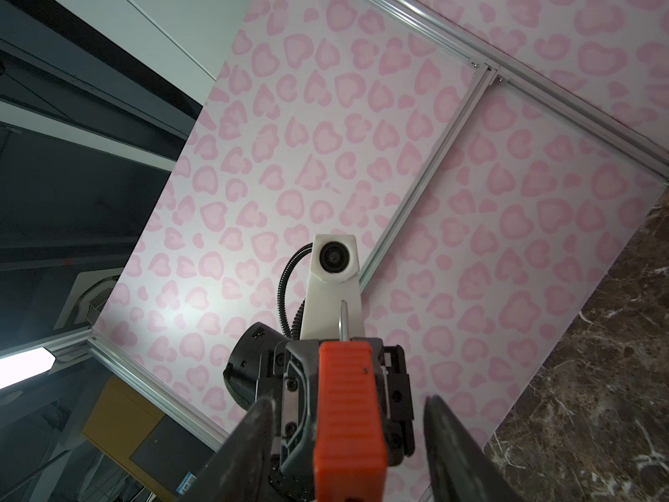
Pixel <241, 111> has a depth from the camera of 28 in.
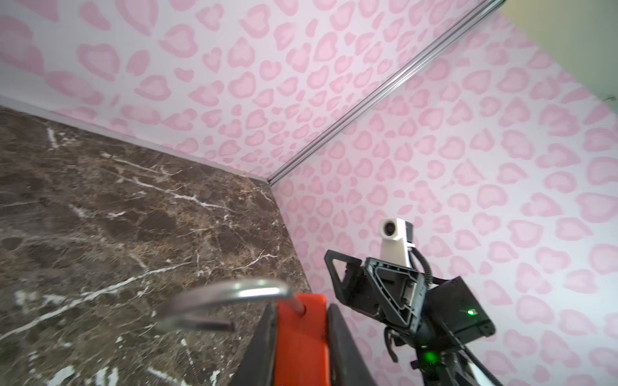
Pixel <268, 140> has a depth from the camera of 30 in.
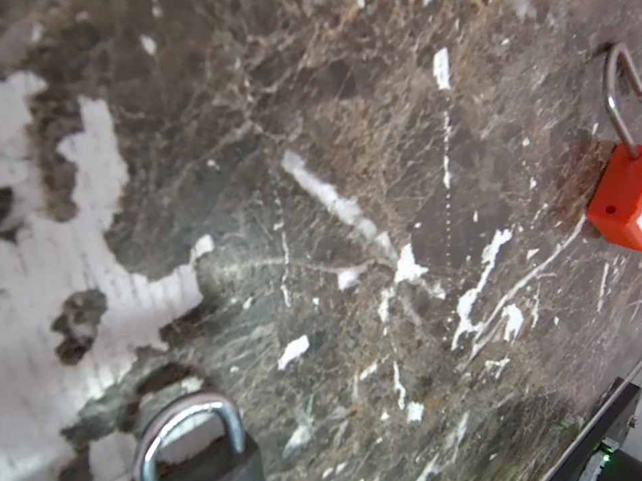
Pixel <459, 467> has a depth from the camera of 9 in.
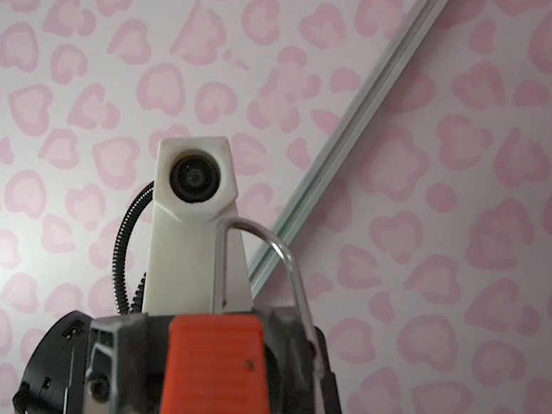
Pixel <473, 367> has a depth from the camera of 26 in.
